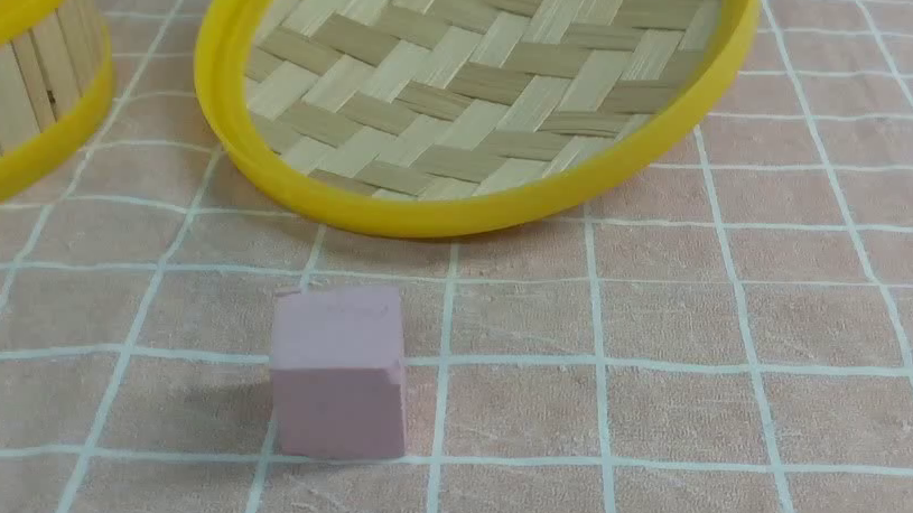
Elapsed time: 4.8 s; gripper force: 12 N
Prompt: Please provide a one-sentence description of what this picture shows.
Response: A small pink cube rests on a pinkish cloth with pale grid lines, near a shallow woven basket with a yellow rim and part of another yellow-edged object.

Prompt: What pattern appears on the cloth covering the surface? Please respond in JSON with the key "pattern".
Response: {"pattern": "grid"}

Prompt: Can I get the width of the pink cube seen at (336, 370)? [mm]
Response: 34

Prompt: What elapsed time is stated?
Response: 4.8 s

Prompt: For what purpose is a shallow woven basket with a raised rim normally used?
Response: Holding or serving items

